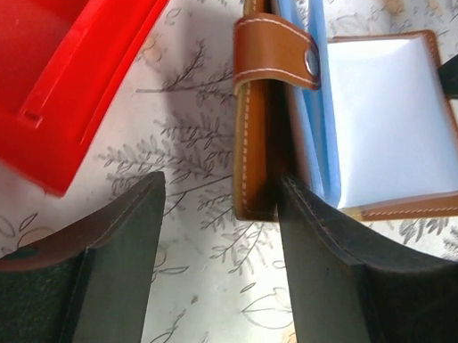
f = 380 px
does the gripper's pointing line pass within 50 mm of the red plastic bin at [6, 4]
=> No.
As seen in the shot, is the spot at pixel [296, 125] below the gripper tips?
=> No.
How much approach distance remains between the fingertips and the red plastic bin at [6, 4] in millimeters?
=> About 53 mm, forward only.
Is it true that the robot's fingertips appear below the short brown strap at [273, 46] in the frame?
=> Yes.
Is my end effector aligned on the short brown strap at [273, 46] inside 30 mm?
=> No.
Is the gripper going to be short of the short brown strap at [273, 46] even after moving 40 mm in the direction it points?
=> No.
